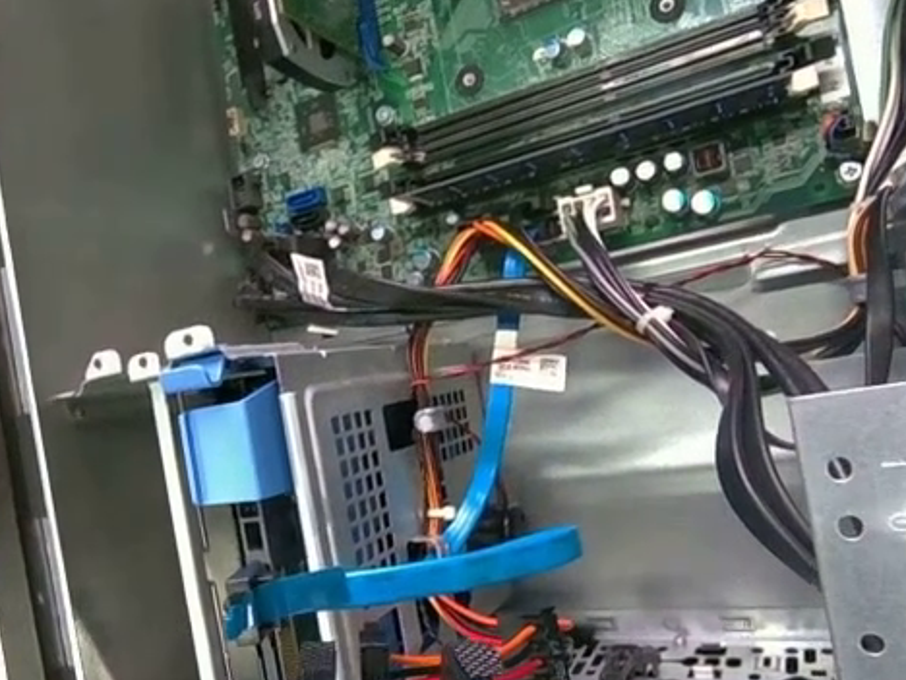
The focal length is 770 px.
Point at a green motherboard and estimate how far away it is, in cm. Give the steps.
Location: (512, 14)
Edges: (227, 94), (850, 94)
Apparent size = 850 - 227 = 623 px
Actual size ≈ 25.4 cm
Depth = focal length × actual size / apparent size = 770 × 25.4 / 623 = 31.4 cm
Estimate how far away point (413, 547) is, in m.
0.253
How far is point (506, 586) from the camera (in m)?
0.328
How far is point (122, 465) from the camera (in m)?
0.274
